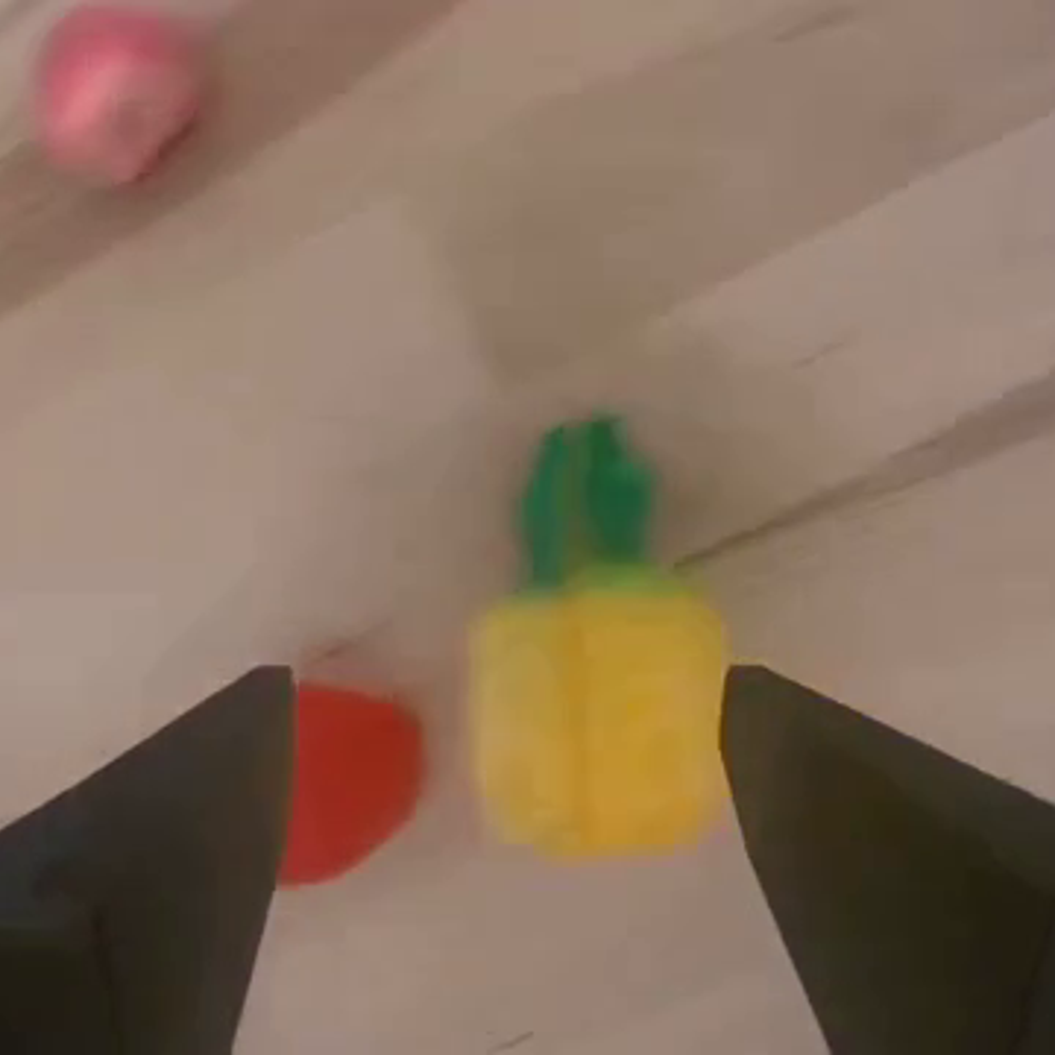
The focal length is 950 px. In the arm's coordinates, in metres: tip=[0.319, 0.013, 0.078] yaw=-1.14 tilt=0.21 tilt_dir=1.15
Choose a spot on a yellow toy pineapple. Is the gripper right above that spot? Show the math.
Yellow toy pineapple: at (599, 646)
Where the gripper would land: (539, 563)
Offset right in the picture ≈ 0.011 m
Offset up in the picture ≈ -0.012 m
Picture right, in the arm's axes = (cos(yaw), sin(yaw)) = (cos(-1.14), sin(-1.14)) = (0.418, -0.909)
Picture up, in the arm's axes = (-sin(yaw), cos(yaw)) = (0.909, 0.418)
Move = offset right × picture right + offset up × picture up = 0.011 × (0.418, -0.909) + (-0.012) × (0.909, 0.418) = (-0.006, -0.015) m
New position = tip + move = (0.319, 0.013) + (-0.006, -0.015) = (0.313, -0.002) m
Length of the move = √((-0.006)² + (-0.015)²) = 0.016 m
Lined up (within 0.02 m)? 0.016 < 0.02, so yes
